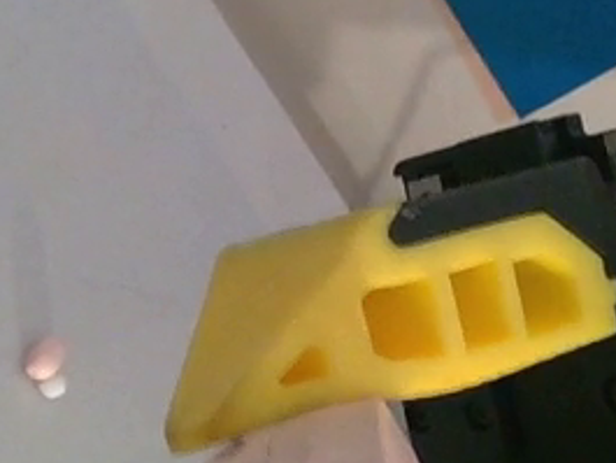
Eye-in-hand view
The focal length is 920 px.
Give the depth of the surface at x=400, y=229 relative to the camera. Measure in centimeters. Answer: roughly 12.1 cm
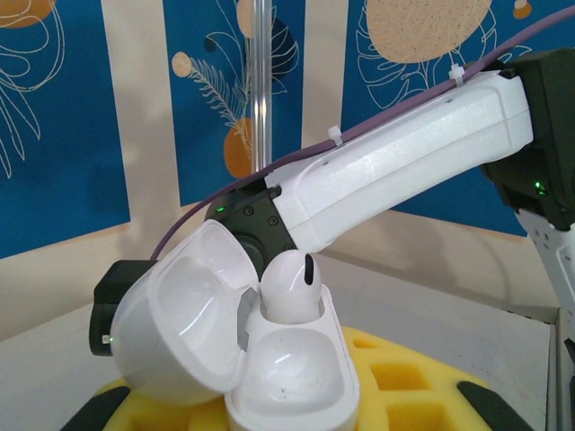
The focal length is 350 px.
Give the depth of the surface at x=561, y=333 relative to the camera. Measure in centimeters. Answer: roughly 58.8 cm
